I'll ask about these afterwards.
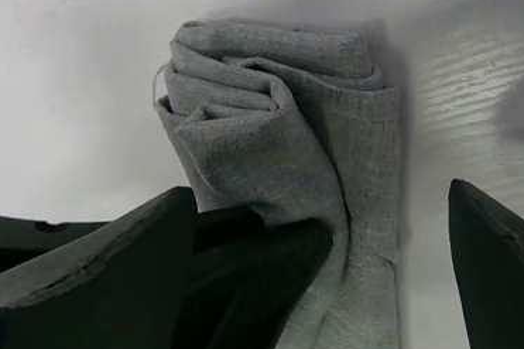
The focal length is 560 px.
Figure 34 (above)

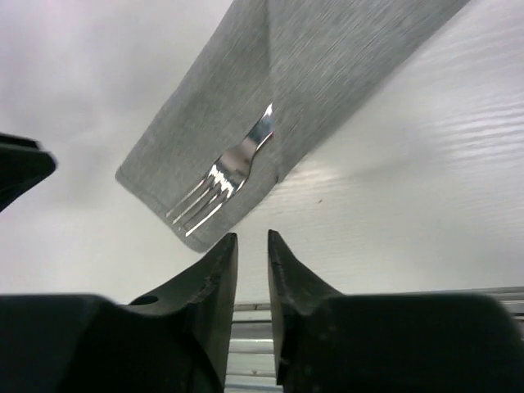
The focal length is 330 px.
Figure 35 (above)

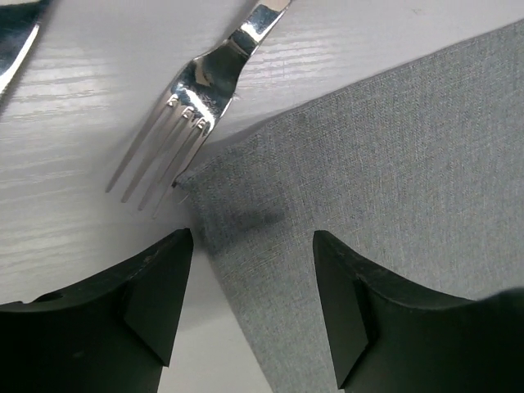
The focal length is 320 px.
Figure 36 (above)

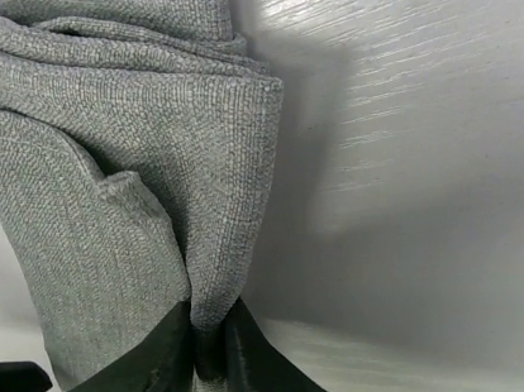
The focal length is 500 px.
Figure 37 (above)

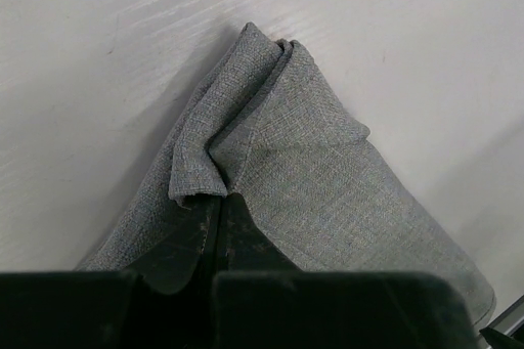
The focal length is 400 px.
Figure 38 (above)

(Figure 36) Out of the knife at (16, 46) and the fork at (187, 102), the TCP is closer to the fork.
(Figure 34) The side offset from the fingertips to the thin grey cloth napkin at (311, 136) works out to 0.4 cm to the left.
